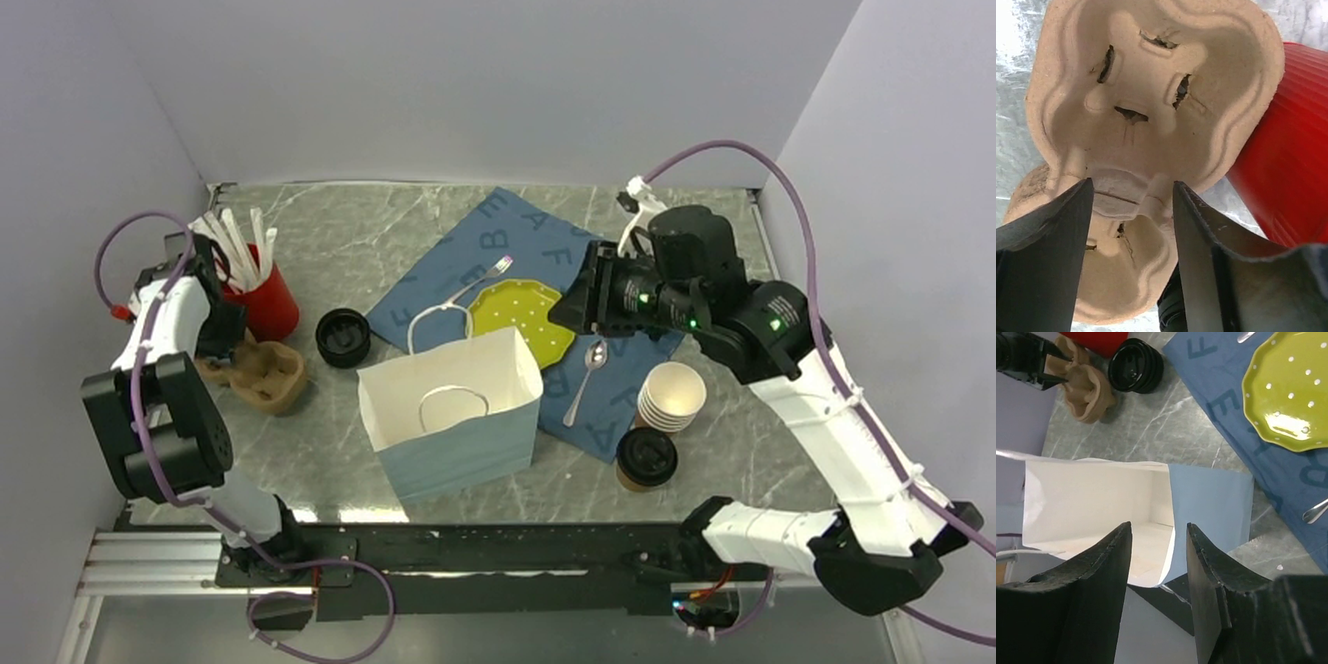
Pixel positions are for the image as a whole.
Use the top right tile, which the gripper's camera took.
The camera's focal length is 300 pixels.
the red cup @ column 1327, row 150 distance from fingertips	3 inches
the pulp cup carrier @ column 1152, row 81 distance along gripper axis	2 inches
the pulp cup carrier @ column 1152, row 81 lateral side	right
